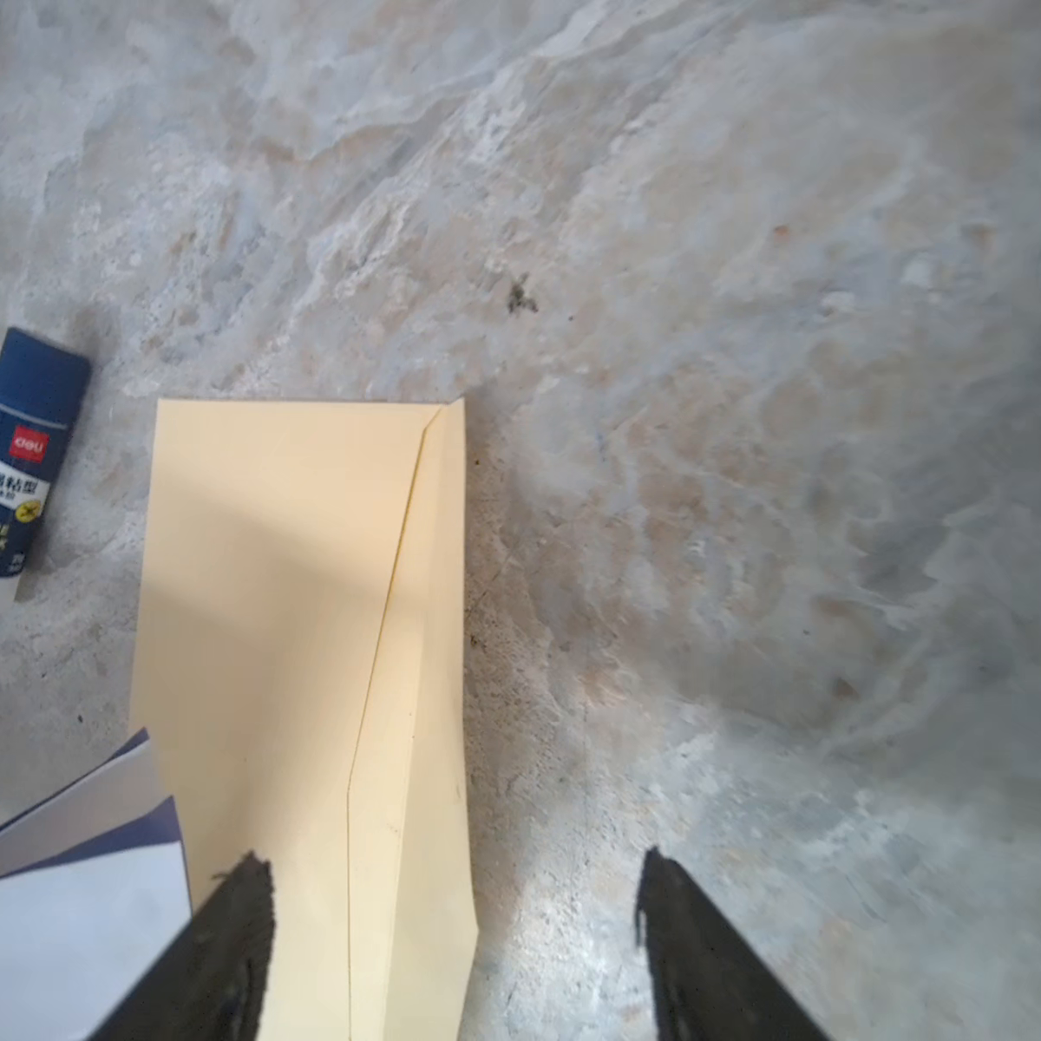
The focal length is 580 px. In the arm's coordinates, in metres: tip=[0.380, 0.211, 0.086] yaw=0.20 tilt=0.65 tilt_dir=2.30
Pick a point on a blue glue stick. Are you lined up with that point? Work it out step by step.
Blue glue stick: pixel (42, 377)
Spot straight below the gripper: (538, 779)
Error right in the image ≈ -0.168 m
Error up in the image ≈ 0.119 m
Image right, in the arm's axes = (cos(yaw), sin(yaw)) = (cos(0.20), sin(0.20)) = (0.980, 0.199)
Image up, in the arm's axes = (-sin(yaw), cos(yaw)) = (-0.199, 0.980)
Move = error right · image right + error up · image up = -0.168 · (0.980, 0.199) + 0.119 · (-0.199, 0.980) = (-0.188, 0.083) m
Goal = tip + move = (0.380, 0.211) + (-0.188, 0.083) = (0.192, 0.294) m
Length of the move = √((-0.188)² + 0.083²) = 0.206 m
Lined up (within 0.02 m)? 0.206 ≥ 0.02, so no
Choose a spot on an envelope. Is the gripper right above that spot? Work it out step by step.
Envelope: pixel (296, 670)
Spot straight below the gripper: (538, 779)
Error right in the image ≈ -0.077 m
Error up in the image ≈ 0.026 m
Image right, in the arm's axes = (cos(yaw), sin(yaw)) = (cos(0.20), sin(0.20)) = (0.980, 0.199)
Image up, in the arm's axes = (-sin(yaw), cos(yaw)) = (-0.199, 0.980)
Move = error right · image right + error up · image up = -0.077 · (0.980, 0.199) + 0.026 · (-0.199, 0.980) = (-0.081, 0.010) m
Goal = tip + move = (0.380, 0.211) + (-0.081, 0.010) = (0.299, 0.221) m
Length of the move = √((-0.081)² + 0.010²) = 0.082 m
Lined up (within 0.02 m)? 0.082 ≥ 0.02, so no
